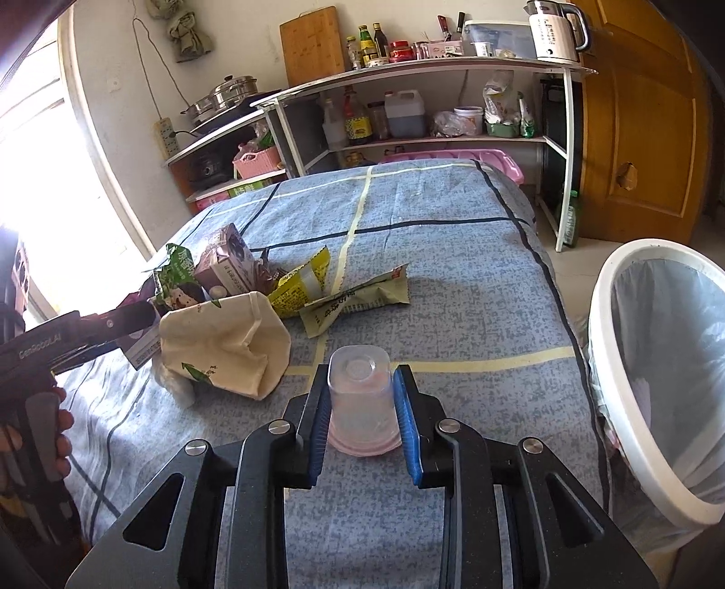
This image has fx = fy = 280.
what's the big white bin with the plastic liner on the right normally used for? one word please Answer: trash
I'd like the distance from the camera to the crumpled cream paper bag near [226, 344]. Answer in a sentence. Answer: The crumpled cream paper bag near [226, 344] sits about 16.2cm away.
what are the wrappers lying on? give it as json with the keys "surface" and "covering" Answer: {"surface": "table", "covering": "blue cloth"}
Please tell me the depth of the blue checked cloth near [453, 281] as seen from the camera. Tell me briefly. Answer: Maybe 18.6cm.
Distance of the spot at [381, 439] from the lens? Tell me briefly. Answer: Maybe 11.8cm.
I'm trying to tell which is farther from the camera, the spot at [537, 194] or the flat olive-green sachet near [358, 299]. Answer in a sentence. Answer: The spot at [537, 194] is the more distant one.
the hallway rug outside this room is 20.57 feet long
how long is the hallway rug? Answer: 20.57 feet
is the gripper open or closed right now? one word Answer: open
